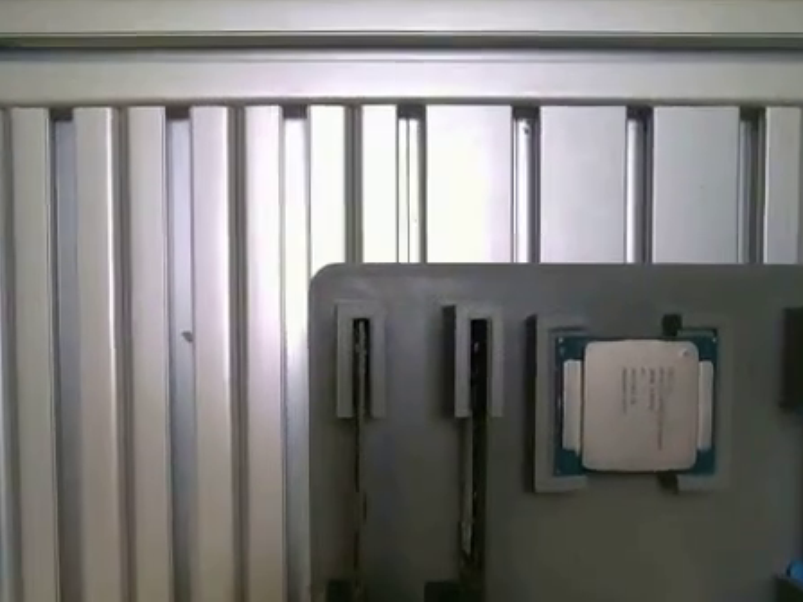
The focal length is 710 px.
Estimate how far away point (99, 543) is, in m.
0.25
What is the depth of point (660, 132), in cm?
24.4
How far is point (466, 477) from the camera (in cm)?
23.6
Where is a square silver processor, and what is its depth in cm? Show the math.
Position in the image: (638, 394)
Opposite edges: (563, 406), (710, 406)
Size in pixels = 710 - 563 = 147 px
Physical size ≈ 4.8 cm
Depth = focal length × physical size / size in pixels = 710 × 4.8 / 147 = 23.2 cm
